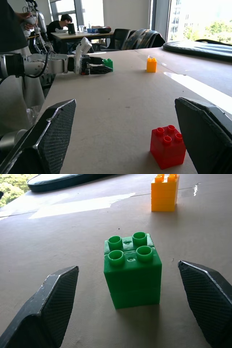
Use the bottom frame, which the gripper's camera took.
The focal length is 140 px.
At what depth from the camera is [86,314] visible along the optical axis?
112 mm

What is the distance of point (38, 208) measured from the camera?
1.152ft

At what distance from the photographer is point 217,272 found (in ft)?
0.231

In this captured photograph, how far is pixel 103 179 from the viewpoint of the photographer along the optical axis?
1.449 feet

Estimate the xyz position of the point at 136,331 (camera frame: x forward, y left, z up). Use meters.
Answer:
(0.096, -0.014, -0.048)

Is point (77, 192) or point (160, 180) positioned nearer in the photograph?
point (160, 180)

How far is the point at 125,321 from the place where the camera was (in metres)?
0.103

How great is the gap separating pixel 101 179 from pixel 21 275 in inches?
15.79

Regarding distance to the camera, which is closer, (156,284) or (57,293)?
(57,293)

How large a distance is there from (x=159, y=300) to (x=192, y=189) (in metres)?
0.254

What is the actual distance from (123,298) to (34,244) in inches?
7.29

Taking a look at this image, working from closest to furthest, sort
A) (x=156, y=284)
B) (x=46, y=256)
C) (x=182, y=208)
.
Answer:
(x=156, y=284) → (x=46, y=256) → (x=182, y=208)

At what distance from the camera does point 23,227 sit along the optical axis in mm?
283

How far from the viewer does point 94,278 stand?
140 mm

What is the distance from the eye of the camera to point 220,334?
6.1cm

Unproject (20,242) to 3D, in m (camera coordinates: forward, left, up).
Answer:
(0.235, 0.160, 0.031)

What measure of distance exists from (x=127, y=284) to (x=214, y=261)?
9.0 cm

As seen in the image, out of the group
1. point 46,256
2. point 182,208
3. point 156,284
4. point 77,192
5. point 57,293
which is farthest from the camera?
point 77,192

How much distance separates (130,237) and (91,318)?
69 millimetres

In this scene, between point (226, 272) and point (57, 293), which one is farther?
point (226, 272)

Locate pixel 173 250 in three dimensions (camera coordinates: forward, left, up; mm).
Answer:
(150, -60, 11)

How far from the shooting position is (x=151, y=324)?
9.8 centimetres

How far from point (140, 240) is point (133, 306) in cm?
5.1
